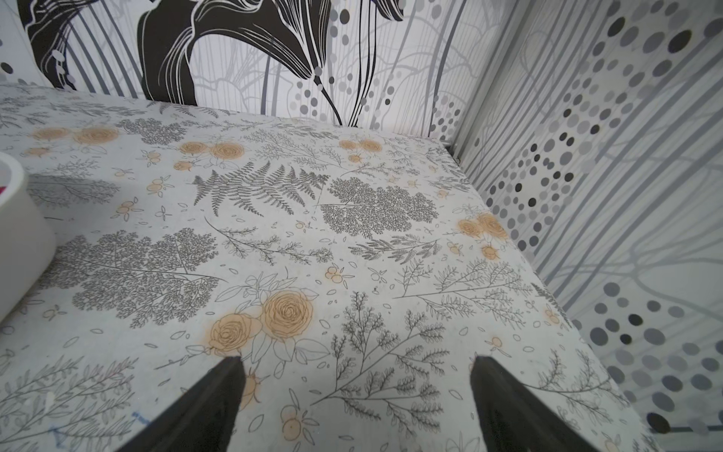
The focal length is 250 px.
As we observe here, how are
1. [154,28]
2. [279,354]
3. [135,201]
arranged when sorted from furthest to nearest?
[154,28] > [135,201] > [279,354]

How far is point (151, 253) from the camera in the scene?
215mm

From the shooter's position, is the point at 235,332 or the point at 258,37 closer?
the point at 235,332

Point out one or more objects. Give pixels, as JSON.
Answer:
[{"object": "box wall", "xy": [19, 226]}]

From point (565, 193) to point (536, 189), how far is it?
4.1 cm

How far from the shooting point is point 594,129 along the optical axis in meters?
0.300

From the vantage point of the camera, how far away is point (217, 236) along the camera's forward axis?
0.785 ft

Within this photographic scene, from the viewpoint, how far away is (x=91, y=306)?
0.178 meters

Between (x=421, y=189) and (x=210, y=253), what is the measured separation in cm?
27.3

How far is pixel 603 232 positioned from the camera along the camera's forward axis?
0.945 feet

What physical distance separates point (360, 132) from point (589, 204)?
0.339 meters

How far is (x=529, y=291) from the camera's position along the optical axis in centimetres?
26.9

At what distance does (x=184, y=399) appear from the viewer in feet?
0.233

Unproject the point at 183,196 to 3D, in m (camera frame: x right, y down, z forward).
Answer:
(-0.183, -0.029, 0.267)

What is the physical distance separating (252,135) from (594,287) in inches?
18.89

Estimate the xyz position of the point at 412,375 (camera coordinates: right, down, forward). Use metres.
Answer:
(0.041, 0.103, 0.188)

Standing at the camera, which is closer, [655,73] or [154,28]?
[655,73]

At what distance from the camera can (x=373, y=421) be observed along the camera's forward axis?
6.44 inches
